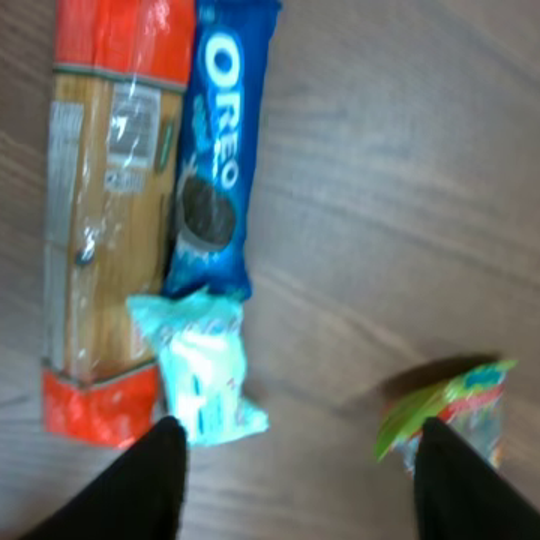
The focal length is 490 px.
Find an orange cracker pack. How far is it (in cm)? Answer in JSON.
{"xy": [123, 39], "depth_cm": 26.1}
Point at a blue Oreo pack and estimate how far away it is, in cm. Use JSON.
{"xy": [248, 24], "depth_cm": 28.2}
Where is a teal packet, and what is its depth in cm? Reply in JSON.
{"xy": [191, 327], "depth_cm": 30.5}
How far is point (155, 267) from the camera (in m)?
0.312
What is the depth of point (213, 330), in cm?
30.9
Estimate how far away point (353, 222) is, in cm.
35.2
